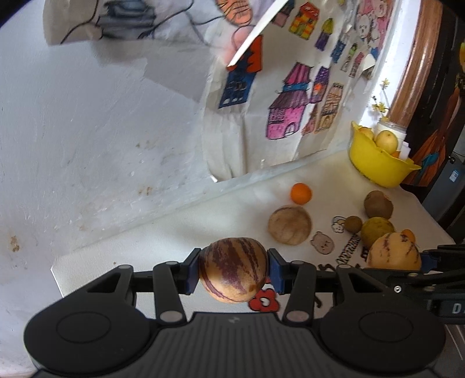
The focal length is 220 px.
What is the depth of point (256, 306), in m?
0.18
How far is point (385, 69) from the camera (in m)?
0.43
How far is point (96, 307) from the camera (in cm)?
5.5
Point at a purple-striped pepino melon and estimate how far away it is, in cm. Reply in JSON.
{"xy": [231, 264], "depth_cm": 12.3}
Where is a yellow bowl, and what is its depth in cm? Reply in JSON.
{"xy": [385, 169], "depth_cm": 40.9}
